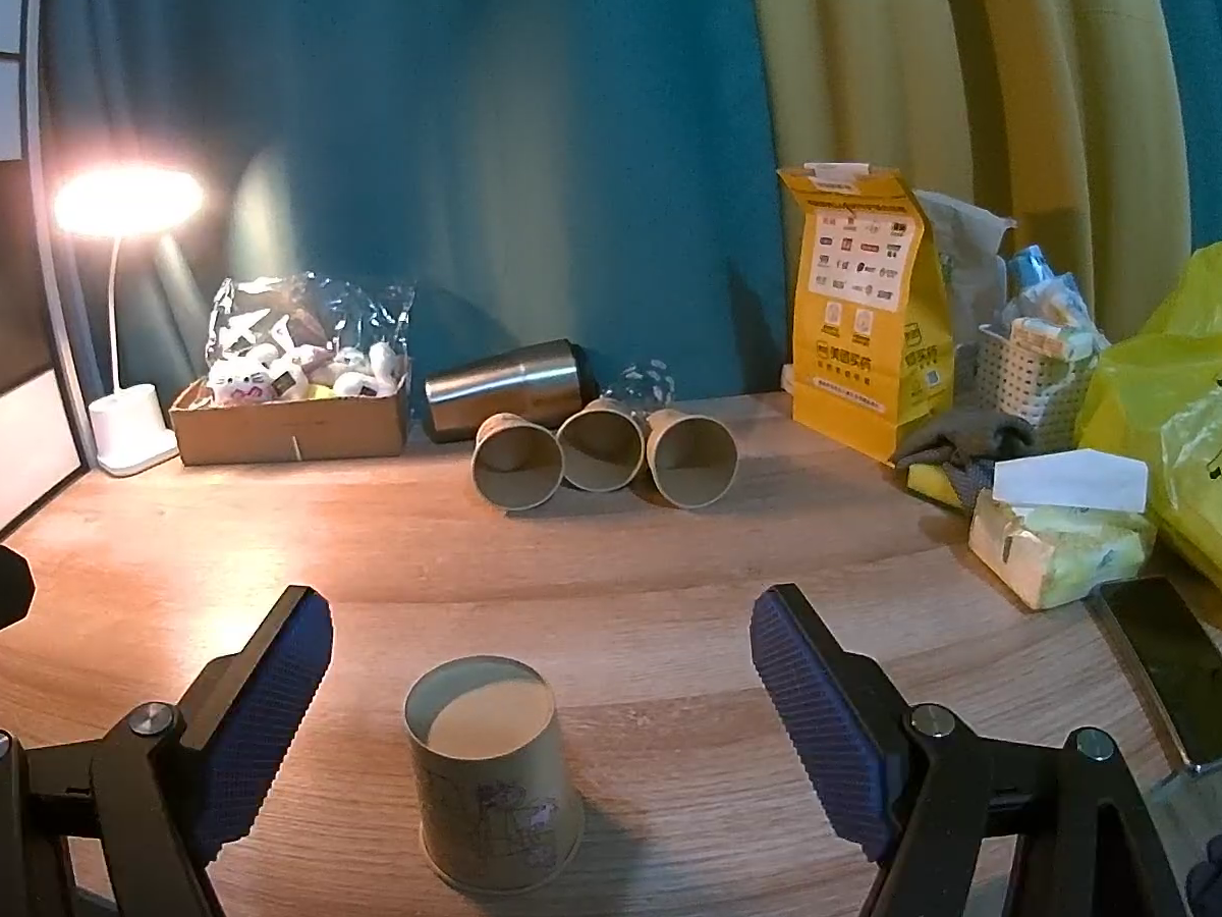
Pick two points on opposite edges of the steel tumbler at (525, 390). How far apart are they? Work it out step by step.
True size ≈ 16.8 cm
Endpoints: (427, 415), (590, 374)
Size in the image = √((590 − 427)² + (415 − 374)²) = 168 px
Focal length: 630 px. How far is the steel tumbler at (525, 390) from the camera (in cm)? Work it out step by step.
Depth = focal length × true size / size in the image = 630 × 16.8 / 168 = 63.0 cm
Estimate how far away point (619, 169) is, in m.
0.63
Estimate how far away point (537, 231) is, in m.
0.67
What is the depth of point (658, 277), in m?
0.67
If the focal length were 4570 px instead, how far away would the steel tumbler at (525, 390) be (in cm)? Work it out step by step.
Depth = focal length × true size / size in the image = 4570 × 16.8 / 168 = 457.0 cm
